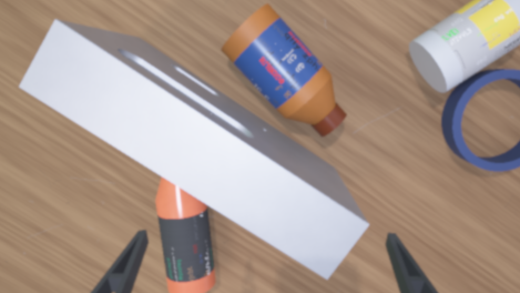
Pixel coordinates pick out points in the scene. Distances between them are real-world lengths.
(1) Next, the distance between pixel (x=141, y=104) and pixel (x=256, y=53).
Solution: 11.3 cm
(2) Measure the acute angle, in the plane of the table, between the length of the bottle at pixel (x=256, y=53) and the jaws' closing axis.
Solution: 46°
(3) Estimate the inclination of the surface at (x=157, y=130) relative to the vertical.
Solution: 90°
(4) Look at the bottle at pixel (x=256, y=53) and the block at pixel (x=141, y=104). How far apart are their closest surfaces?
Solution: 1.5 cm
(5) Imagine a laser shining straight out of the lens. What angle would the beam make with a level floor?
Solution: 78°
